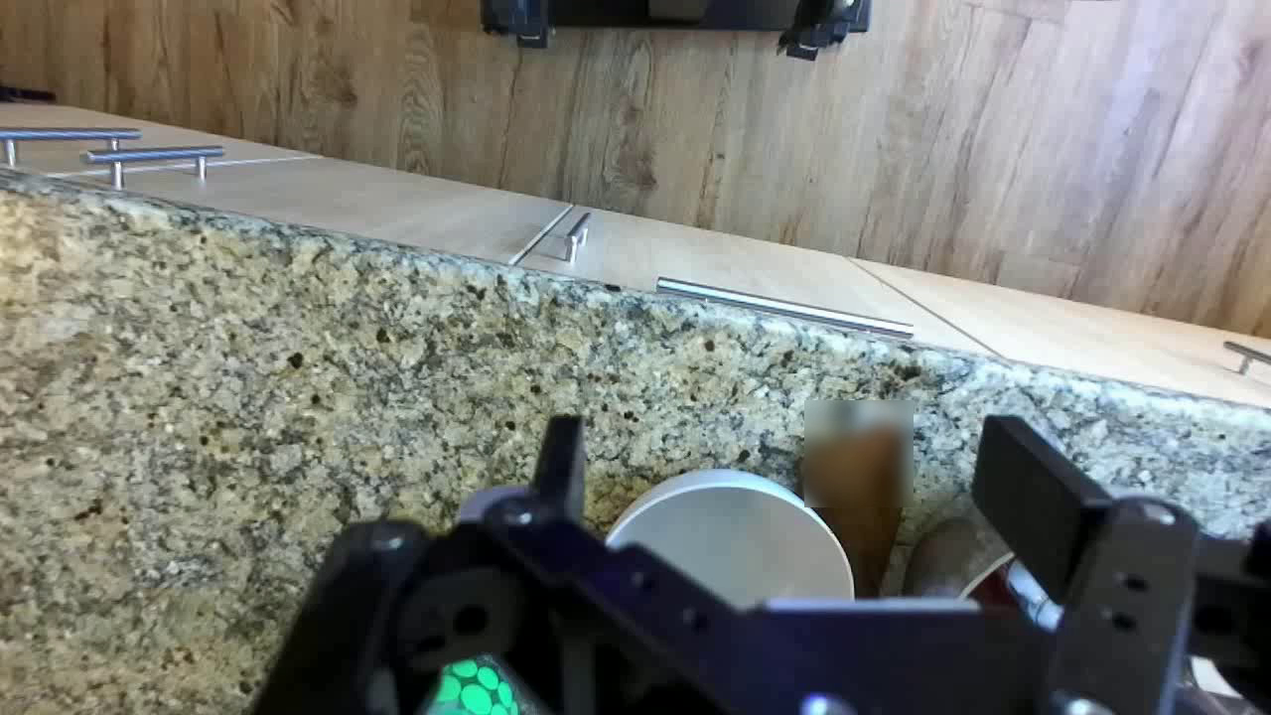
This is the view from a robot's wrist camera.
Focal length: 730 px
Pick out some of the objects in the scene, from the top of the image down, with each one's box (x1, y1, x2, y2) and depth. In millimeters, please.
wooden cabinet: [0, 103, 315, 177], 697 mm
wooden cabinet: [127, 158, 569, 262], 855 mm
wooden cabinet: [520, 208, 987, 353], 859 mm
wooden cabinet: [852, 259, 1271, 407], 890 mm
white bowl: [606, 470, 854, 609], 521 mm

